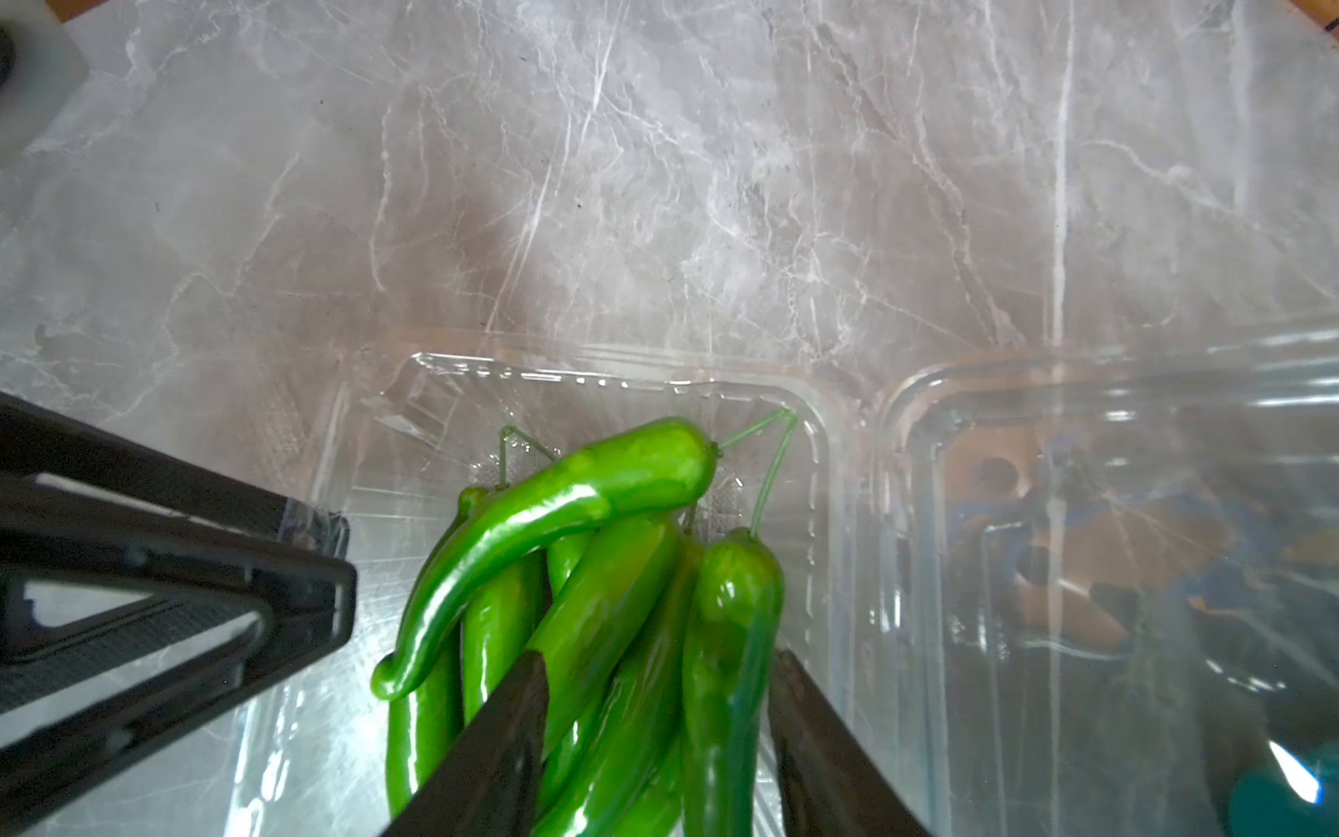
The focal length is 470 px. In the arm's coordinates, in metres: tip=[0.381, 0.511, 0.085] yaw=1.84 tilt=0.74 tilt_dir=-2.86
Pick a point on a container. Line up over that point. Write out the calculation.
Container: at (1048, 533)
Spot straight below the gripper: (660, 649)
Offset right in the picture: about 0.134 m
Offset up in the picture: about 0.030 m
Picture right, in the arm's axes = (cos(yaw), sin(yaw)) = (cos(1.84), sin(1.84)) = (-0.266, 0.964)
Picture up, in the arm's axes = (-sin(yaw), cos(yaw)) = (-0.964, -0.266)
Move = offset right * picture right + offset up * picture up = 0.134 * (-0.266, 0.964) + 0.030 * (-0.964, -0.266) = (-0.065, 0.121) m
Target = tip + move = (0.381, 0.511) + (-0.065, 0.121) = (0.316, 0.632) m
Distance to move = sqrt((-0.065)^2 + 0.121^2) = 0.137 m
Lined up before moving (within 0.02 m)? 0.137 >= 0.02, so no
